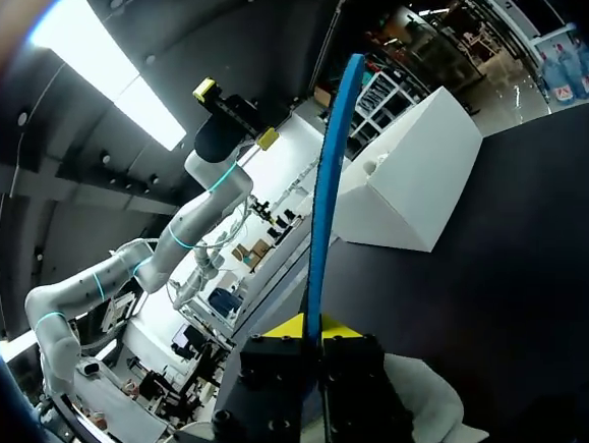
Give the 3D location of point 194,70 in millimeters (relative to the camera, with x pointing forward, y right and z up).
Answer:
(2300, -1500, 2209)

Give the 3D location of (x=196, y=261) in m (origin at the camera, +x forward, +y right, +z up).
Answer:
(1.411, -0.709, -0.273)

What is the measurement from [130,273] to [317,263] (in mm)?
682

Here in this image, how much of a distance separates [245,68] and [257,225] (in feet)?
10.25

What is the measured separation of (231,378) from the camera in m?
0.54

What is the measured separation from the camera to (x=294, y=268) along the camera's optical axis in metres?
1.06

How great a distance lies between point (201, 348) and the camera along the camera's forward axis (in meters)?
1.68

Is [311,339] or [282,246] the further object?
[282,246]

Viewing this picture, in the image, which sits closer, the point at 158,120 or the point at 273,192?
the point at 158,120

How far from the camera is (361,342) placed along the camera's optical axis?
0.08m

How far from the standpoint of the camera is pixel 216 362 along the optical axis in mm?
3673

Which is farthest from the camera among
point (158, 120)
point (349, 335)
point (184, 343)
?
point (184, 343)

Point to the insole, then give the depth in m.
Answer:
(327, 189), 0.081 m

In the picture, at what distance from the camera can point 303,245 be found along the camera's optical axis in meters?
1.21

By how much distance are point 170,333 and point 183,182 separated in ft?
11.86

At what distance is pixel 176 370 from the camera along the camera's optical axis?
3.85 meters

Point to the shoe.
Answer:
(424, 394)

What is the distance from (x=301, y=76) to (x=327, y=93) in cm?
67.3

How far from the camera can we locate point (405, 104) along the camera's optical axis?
293.1 centimetres
